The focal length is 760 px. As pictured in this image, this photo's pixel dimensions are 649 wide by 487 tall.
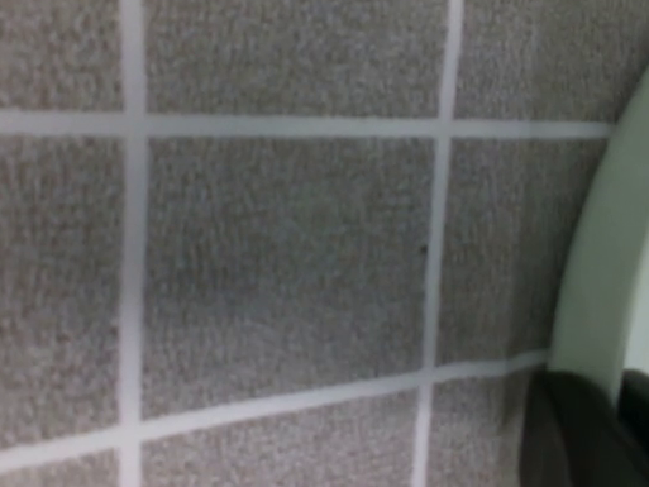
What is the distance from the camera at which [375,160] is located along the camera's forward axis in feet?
0.372

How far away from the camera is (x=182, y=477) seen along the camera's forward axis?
4.13 inches

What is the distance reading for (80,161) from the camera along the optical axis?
0.091 meters

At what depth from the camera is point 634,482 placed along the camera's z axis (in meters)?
0.081

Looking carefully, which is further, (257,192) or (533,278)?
(533,278)

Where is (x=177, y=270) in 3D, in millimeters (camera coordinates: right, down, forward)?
(-19, 4, 100)

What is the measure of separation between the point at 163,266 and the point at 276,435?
0.104 ft

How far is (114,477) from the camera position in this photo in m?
0.099

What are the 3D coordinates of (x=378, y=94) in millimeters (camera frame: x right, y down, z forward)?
(8, -22, 112)

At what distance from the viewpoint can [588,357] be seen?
0.356ft

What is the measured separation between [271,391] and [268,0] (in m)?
0.054

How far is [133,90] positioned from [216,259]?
2.5 cm

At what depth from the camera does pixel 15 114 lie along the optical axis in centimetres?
8.6

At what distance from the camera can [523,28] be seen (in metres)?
0.125

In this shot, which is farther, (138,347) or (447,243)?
(447,243)

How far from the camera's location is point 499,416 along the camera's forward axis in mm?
135

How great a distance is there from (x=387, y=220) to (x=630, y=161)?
0.121 feet

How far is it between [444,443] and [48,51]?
8.7 centimetres

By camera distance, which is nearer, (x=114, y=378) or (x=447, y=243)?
(x=114, y=378)

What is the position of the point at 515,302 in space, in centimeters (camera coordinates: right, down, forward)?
(3.3, 1.0, 13.3)

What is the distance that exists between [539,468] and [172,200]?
0.199ft
